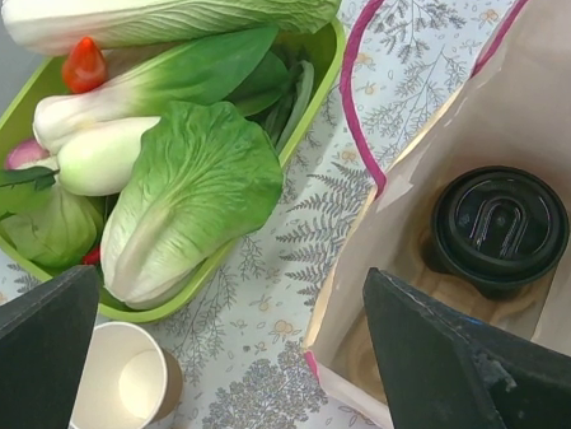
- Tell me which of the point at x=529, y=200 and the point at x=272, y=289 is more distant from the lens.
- the point at x=272, y=289
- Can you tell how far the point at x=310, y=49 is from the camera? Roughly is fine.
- 50cm
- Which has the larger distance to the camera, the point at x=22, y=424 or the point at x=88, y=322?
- the point at x=88, y=322
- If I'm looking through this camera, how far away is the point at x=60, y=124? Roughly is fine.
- 43cm
